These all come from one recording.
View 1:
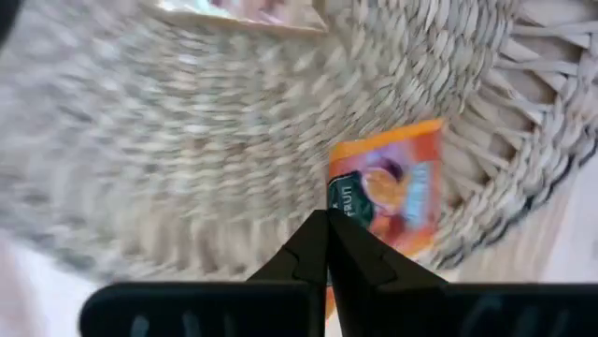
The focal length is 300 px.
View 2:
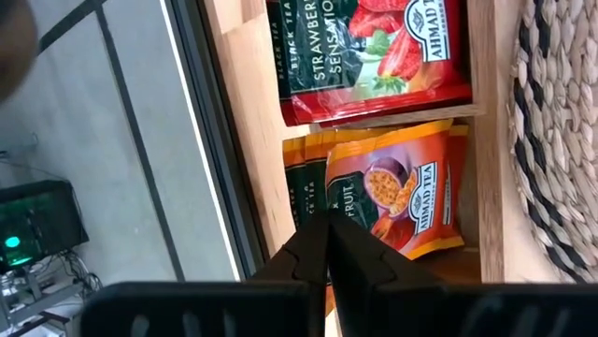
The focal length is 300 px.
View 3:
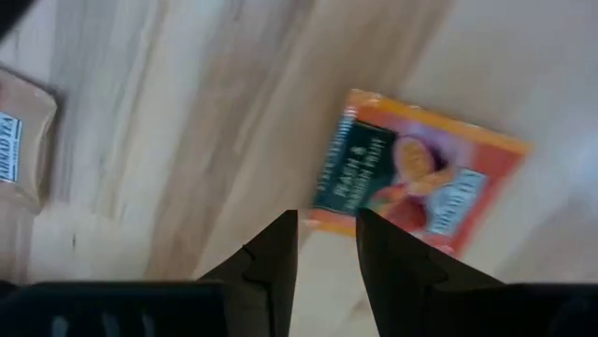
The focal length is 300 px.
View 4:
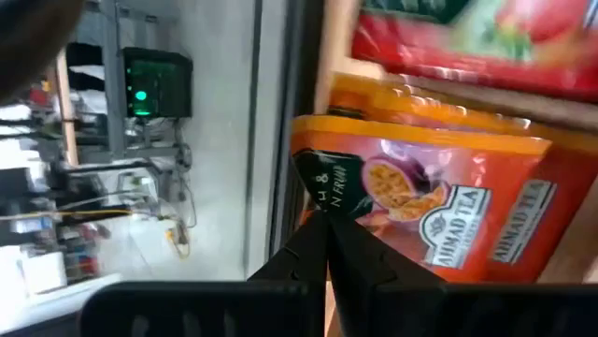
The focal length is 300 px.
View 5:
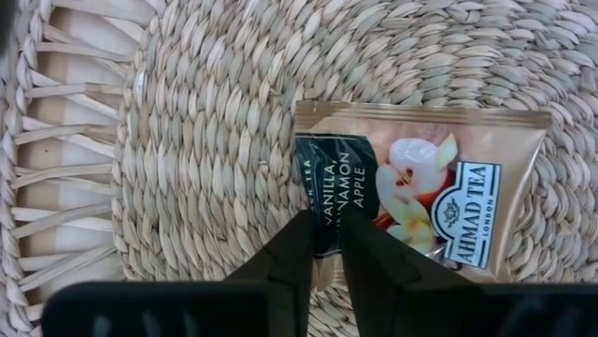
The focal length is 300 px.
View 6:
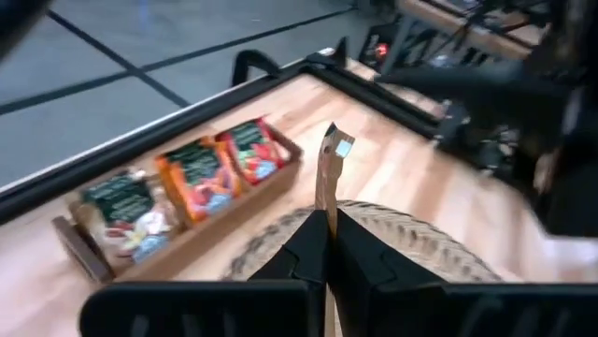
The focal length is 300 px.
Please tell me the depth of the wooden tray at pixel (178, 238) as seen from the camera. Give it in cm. 27.1 centimeters
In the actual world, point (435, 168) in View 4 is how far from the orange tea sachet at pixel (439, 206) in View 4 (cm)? 1.3 centimeters
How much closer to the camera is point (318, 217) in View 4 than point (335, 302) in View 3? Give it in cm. 7.6 centimeters
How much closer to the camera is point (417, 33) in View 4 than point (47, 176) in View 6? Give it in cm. 23.2 centimeters
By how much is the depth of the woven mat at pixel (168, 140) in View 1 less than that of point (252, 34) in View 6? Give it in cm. 262.7 centimeters
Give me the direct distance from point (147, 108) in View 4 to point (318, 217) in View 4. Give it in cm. 247.0 centimeters
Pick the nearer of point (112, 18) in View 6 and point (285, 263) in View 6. point (285, 263) in View 6
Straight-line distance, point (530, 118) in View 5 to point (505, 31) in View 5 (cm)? 3.4 centimeters
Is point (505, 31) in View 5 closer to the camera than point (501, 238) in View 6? yes
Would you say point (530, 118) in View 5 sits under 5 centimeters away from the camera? no
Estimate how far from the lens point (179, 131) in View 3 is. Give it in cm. 13.5 centimeters
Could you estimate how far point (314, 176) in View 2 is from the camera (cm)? 12.8 centimeters
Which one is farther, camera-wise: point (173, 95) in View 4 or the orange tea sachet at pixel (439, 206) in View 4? point (173, 95) in View 4
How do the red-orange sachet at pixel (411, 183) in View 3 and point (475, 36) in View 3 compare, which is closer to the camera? point (475, 36) in View 3
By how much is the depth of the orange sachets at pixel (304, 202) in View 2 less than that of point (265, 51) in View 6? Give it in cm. 246.3 centimeters
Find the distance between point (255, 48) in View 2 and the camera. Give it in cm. 21.4 centimeters
